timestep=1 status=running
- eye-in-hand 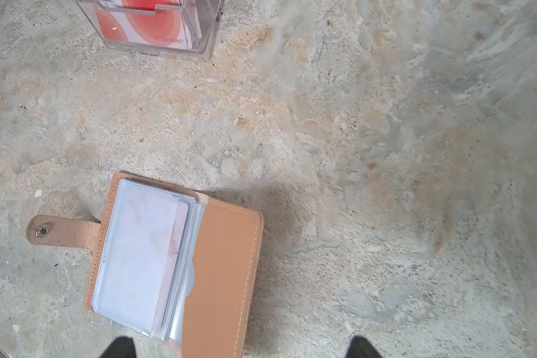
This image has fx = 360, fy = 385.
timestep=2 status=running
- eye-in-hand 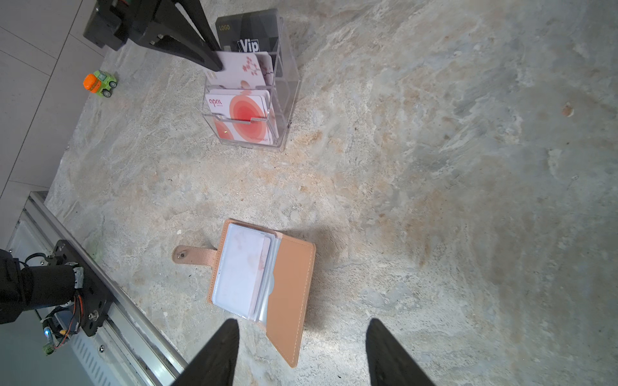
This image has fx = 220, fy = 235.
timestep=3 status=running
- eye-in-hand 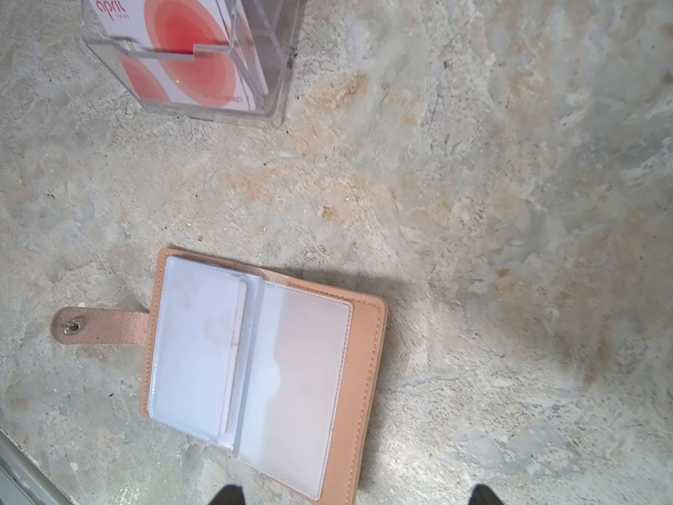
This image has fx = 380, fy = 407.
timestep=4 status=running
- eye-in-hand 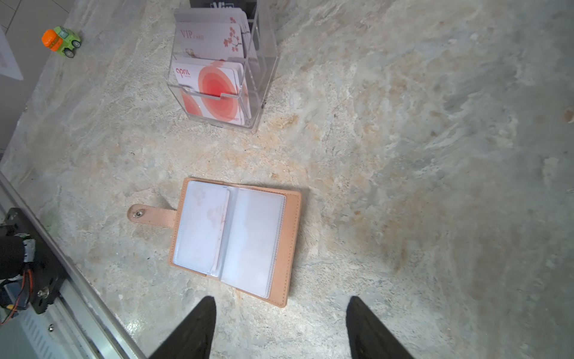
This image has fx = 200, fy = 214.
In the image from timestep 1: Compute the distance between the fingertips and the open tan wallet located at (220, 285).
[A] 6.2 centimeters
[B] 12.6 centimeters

[B] 12.6 centimeters

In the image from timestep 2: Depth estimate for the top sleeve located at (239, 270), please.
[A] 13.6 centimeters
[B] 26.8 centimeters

[B] 26.8 centimeters

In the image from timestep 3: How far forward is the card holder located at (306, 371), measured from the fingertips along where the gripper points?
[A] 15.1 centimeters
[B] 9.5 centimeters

[B] 9.5 centimeters

